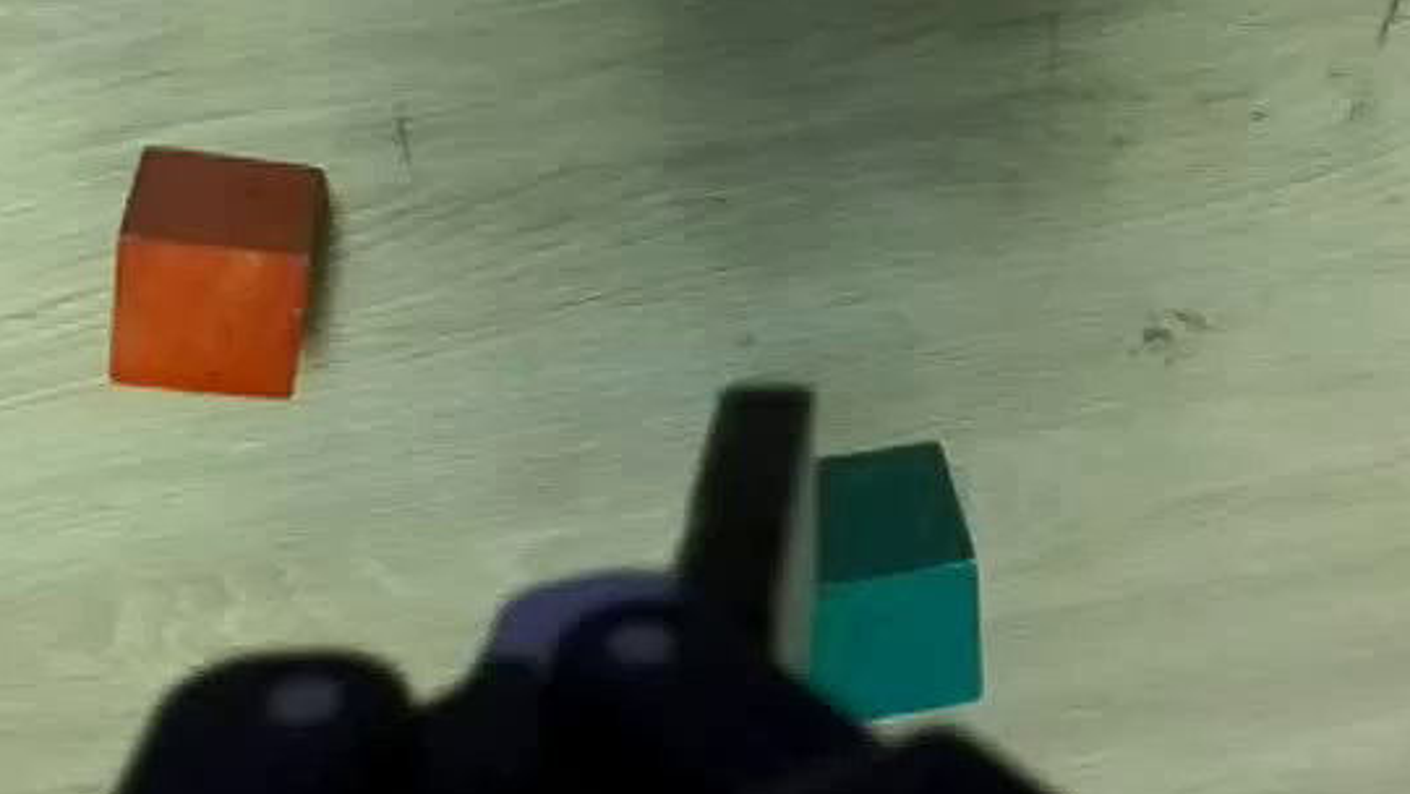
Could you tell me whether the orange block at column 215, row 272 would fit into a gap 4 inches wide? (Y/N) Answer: Y
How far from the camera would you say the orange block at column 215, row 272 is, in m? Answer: The camera is 0.420 metres from the orange block at column 215, row 272.
